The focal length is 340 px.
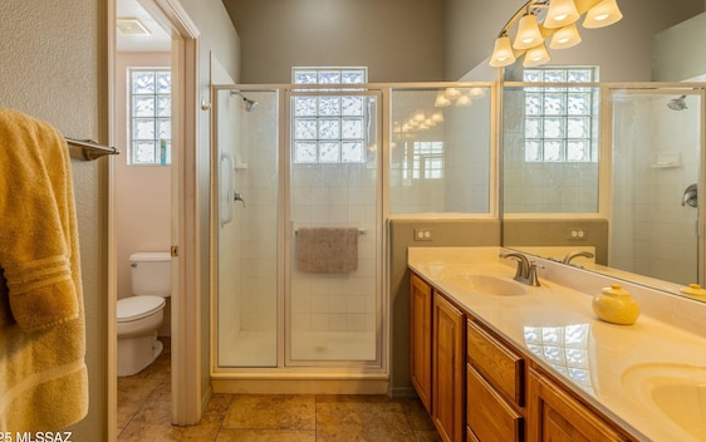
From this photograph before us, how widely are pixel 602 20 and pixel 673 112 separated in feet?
1.62

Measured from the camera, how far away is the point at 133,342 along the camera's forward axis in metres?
2.43

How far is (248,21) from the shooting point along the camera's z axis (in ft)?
9.20

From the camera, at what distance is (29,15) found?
2.63ft

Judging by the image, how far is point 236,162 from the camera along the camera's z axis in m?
2.25

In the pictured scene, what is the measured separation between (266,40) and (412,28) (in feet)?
4.05

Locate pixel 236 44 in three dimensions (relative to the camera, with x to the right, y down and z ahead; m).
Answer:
(-0.92, -1.41, 2.70)

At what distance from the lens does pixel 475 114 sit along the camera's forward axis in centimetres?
210

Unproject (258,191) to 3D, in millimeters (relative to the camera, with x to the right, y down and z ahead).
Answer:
(-617, -199, 2254)

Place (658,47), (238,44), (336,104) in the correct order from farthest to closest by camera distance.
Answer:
(238,44), (336,104), (658,47)

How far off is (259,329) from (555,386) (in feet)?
6.18

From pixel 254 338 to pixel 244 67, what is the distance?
84.4 inches

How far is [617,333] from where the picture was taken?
37.6 inches

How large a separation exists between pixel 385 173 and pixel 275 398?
154cm

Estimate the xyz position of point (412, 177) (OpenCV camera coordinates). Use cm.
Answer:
(40, -29, 219)

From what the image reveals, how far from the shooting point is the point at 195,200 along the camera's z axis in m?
1.83

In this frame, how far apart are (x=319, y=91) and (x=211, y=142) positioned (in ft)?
2.43

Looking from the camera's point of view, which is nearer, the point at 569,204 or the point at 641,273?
the point at 641,273

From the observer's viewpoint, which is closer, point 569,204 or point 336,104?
point 569,204

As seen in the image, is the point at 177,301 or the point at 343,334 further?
the point at 343,334

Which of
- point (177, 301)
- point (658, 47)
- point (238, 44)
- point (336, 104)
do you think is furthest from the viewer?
point (238, 44)

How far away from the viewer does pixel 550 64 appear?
1.53 metres

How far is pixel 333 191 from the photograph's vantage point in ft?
7.40
